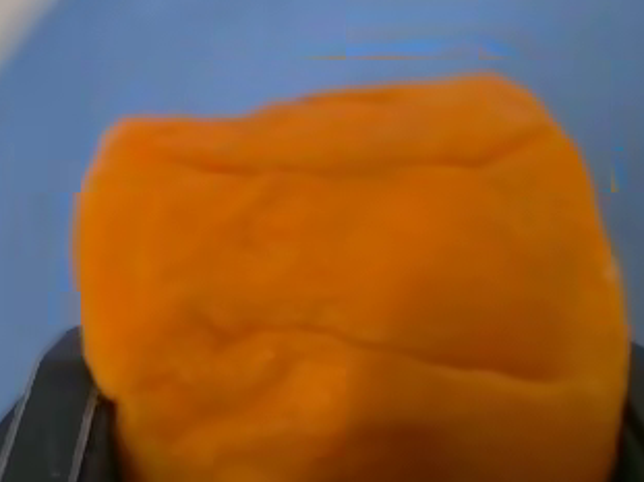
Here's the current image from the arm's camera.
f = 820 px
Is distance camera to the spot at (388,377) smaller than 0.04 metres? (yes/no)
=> no
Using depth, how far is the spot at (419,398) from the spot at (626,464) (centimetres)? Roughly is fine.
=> 2 centimetres
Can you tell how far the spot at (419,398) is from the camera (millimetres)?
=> 64 millimetres
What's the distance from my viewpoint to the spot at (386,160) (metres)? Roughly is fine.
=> 0.07 metres
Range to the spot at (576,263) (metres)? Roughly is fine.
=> 0.07 metres
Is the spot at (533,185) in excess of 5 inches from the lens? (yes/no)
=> no
